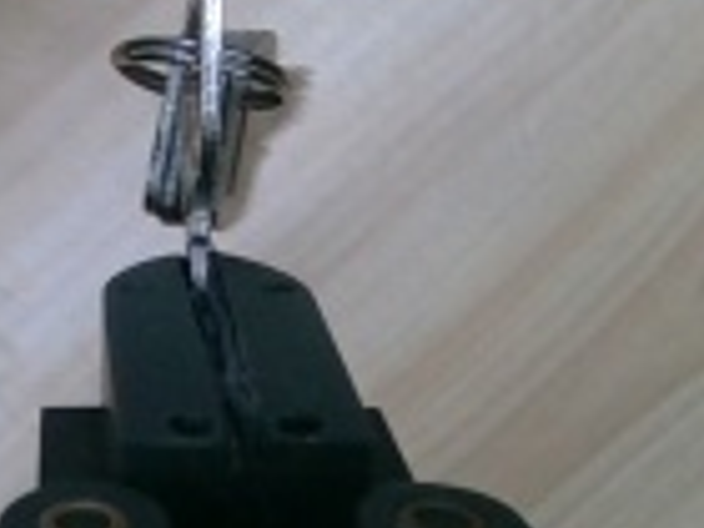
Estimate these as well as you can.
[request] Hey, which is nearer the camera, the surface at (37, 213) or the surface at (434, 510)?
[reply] the surface at (434, 510)
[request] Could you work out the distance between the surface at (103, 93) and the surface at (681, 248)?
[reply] 13.1 centimetres
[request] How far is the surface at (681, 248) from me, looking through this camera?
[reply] 25.9 centimetres
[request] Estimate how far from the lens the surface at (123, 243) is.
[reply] 24.0 centimetres
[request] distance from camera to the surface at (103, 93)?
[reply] 24.4 centimetres
